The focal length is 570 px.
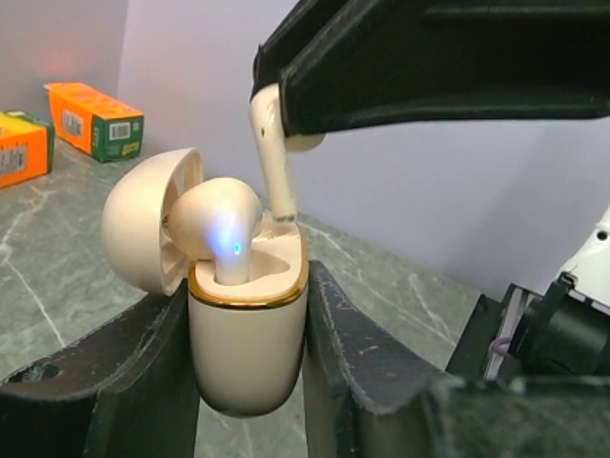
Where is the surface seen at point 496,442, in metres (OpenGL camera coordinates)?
(0.011, -0.012, -0.033)

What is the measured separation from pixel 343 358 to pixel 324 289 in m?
0.035

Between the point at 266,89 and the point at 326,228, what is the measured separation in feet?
2.241

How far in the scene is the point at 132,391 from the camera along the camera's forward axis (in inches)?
2.86

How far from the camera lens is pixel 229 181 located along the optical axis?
0.109 metres

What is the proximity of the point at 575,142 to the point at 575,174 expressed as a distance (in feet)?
0.130

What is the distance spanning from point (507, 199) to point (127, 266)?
71.7 centimetres

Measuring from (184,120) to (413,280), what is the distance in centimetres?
46.2

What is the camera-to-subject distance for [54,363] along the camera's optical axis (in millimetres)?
79

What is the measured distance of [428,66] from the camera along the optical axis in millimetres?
122

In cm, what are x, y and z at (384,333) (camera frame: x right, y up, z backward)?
(1.3, -1.7, -9.7)

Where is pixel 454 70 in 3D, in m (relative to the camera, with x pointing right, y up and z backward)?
(0.032, 0.034, -0.124)

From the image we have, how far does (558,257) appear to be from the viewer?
29.35 inches

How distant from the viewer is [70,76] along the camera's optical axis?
890mm

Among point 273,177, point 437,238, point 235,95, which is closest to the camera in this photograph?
point 273,177

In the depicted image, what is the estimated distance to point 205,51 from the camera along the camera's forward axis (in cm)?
87.9

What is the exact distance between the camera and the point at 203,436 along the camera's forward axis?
1.403 feet

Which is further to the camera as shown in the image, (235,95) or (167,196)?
(235,95)

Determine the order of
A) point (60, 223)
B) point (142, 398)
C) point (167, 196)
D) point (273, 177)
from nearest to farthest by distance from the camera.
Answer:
point (142, 398), point (167, 196), point (273, 177), point (60, 223)

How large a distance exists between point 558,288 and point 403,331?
211mm

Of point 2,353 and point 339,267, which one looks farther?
point 339,267

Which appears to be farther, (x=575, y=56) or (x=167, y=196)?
(x=575, y=56)

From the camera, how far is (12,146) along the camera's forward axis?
0.665 meters
